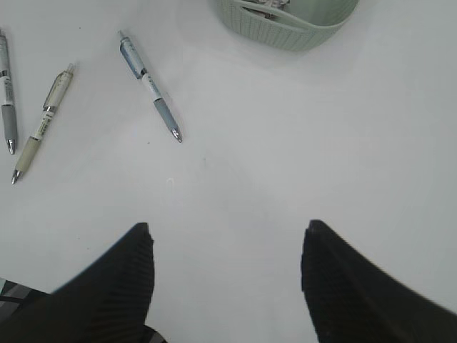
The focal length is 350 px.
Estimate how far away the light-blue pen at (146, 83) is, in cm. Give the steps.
Actual size ~ 14.7 cm
Opposite edges: (120, 36), (180, 142)
Size in pixels = sqrt((180 - 120)**2 + (142 - 36)**2) = 122 px
Distance = focal length * actual size / size in pixels = 350 * 14.7 / 122 = 42.2 cm
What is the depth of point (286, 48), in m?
0.412
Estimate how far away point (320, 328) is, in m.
0.102
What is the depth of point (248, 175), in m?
0.409
